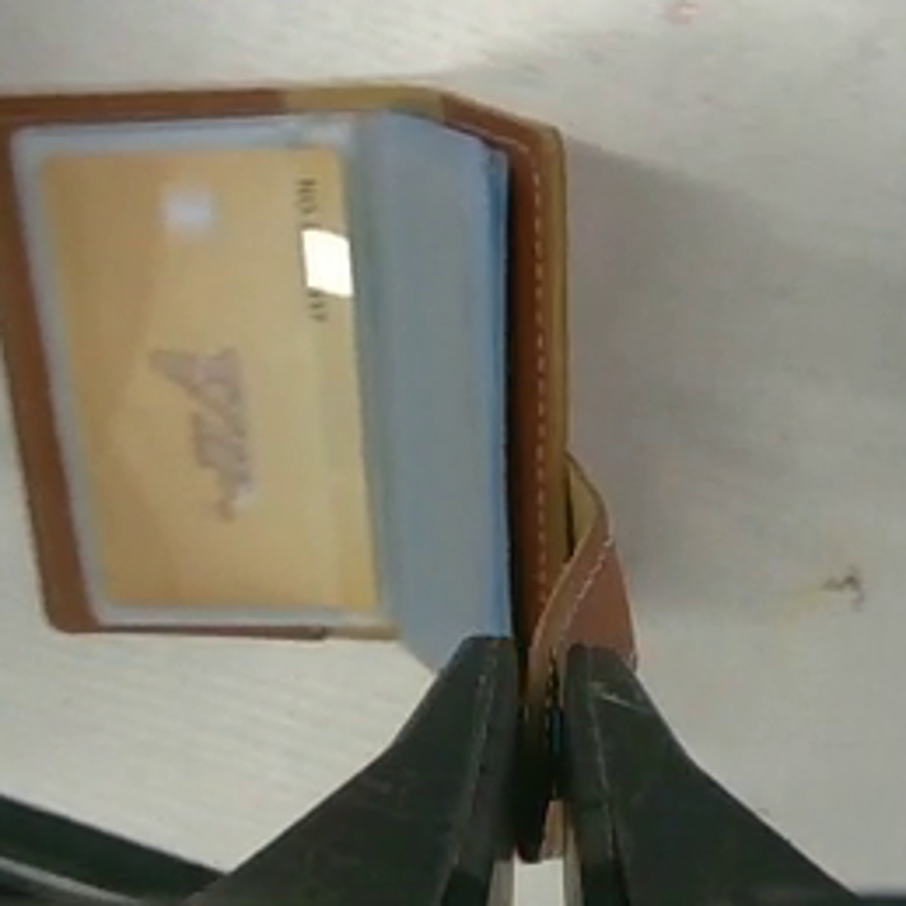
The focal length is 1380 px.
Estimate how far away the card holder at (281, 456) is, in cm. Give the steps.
Physical size ~ 10.0 cm
Edge pixels: (257, 90), (336, 634)
Apparent size = sqrt((336 - 257)**2 + (634 - 90)**2) = 550 px
Depth = focal length * physical size / apparent size = 1380 * 10.0 / 550 = 25.1 cm
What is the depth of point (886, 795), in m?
0.267
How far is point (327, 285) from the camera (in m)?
0.239
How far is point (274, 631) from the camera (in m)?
0.267
